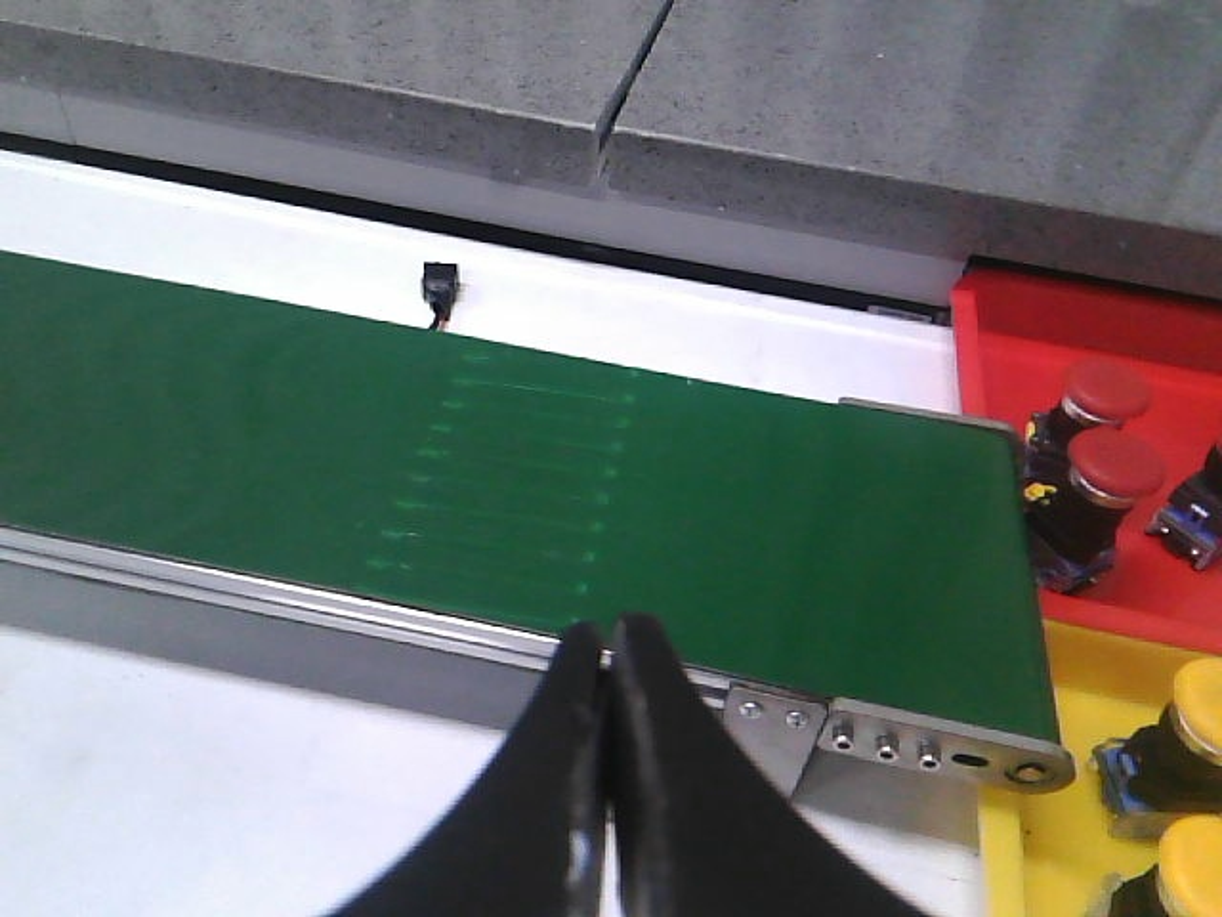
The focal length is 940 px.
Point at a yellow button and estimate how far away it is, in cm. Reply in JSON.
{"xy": [1198, 679], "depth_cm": 32.1}
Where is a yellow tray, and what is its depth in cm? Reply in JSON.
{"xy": [1051, 851], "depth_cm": 35.3}
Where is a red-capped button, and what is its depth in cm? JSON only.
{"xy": [1117, 463], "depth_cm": 39.2}
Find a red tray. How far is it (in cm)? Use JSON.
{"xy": [1024, 325], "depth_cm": 56.7}
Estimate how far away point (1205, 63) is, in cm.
66.7
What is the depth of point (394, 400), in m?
0.402
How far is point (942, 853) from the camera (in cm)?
35.2
